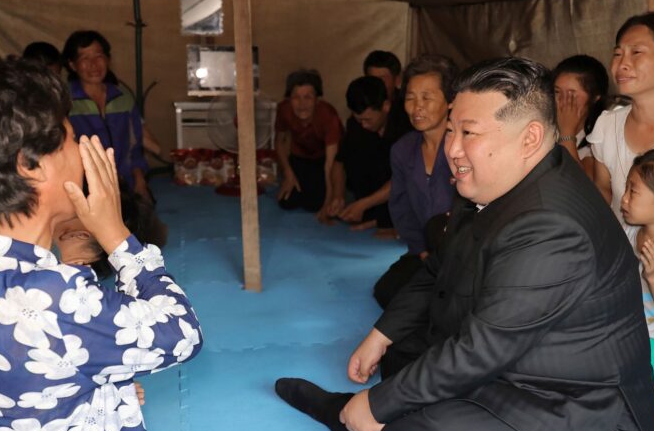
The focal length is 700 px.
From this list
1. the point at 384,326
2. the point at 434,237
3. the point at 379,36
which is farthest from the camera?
the point at 379,36

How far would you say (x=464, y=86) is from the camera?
6.33ft

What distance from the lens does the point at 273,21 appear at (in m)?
6.72

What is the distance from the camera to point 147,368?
1227 millimetres

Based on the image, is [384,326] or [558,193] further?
[384,326]

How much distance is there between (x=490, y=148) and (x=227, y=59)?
203 inches

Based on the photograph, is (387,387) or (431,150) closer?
(387,387)

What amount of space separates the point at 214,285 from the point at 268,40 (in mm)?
3666

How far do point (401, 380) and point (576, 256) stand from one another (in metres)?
0.55

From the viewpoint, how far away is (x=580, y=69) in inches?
136

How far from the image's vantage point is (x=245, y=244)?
363 cm

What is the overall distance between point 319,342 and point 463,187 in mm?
1299

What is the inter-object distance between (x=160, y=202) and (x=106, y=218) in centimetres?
440

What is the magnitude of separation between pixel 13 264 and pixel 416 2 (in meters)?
5.73

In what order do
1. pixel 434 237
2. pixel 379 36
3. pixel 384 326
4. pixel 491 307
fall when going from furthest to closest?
1. pixel 379 36
2. pixel 434 237
3. pixel 384 326
4. pixel 491 307

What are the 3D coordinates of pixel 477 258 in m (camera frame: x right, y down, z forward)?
(0.41, 0.12, 1.92)

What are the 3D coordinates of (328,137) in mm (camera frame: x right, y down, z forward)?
(10, -584, 5308)

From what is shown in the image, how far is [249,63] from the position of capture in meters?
3.41

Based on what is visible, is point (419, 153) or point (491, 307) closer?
point (491, 307)

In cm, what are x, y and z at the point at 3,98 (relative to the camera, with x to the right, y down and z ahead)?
(-51, -18, 110)

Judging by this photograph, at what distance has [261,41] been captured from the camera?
674cm

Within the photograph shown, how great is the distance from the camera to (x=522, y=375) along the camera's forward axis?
189 cm

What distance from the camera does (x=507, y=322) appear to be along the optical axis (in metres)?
1.76
